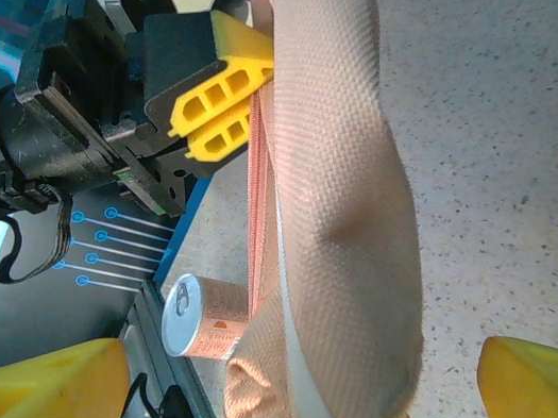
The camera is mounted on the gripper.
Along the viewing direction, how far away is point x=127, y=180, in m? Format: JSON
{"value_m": 0.195}
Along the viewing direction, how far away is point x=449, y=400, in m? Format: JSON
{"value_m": 0.230}
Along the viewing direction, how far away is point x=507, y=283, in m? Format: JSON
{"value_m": 0.225}
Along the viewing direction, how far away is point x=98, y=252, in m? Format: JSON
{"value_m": 0.610}
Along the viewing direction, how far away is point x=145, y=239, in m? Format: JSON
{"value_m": 0.633}
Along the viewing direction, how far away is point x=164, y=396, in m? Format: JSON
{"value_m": 0.480}
